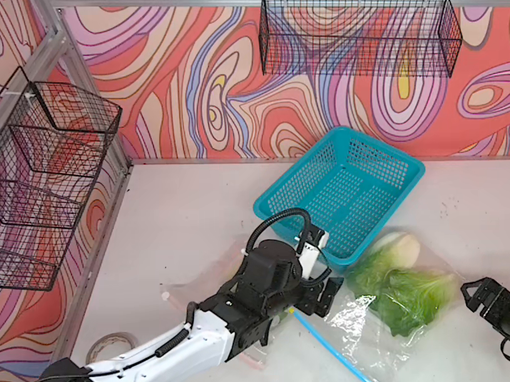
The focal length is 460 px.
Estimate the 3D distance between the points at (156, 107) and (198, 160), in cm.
19.0
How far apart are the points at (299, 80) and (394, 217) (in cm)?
39.4
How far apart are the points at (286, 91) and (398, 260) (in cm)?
48.5
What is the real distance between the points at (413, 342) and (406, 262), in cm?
16.9
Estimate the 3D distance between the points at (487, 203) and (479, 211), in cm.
3.5
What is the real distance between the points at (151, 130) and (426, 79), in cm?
70.7
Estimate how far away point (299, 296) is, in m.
0.74
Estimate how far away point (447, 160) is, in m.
1.23
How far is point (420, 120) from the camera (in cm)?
117.9
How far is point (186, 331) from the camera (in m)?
0.54
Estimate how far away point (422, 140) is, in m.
1.22
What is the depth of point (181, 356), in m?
0.52
